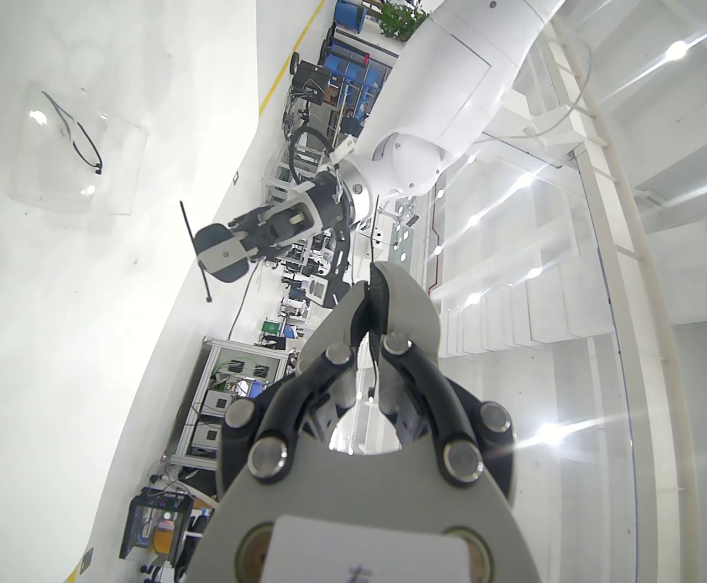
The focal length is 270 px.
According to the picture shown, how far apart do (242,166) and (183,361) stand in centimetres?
202.5

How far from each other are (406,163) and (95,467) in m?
0.663

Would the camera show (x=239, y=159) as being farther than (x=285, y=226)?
Yes

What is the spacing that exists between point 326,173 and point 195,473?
12.458ft

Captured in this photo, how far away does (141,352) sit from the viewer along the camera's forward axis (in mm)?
451

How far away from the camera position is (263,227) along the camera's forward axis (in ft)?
0.785

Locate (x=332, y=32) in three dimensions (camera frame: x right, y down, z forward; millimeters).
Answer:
(-558, -4435, 4495)

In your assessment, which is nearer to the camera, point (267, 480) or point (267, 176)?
point (267, 480)

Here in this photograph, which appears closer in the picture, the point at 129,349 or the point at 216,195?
the point at 129,349

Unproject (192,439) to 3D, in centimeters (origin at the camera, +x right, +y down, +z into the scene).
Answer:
(-191.5, 179.4, 280.7)

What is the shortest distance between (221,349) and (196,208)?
3.072 m

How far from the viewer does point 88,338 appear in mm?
313

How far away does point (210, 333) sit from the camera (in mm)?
3152

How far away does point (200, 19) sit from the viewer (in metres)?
0.337

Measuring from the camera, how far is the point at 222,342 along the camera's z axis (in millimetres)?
3114

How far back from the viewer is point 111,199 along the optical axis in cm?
29.3

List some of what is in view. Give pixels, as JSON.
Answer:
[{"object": "clear sheet", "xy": [118, 182]}]

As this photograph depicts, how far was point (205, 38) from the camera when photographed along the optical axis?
366mm
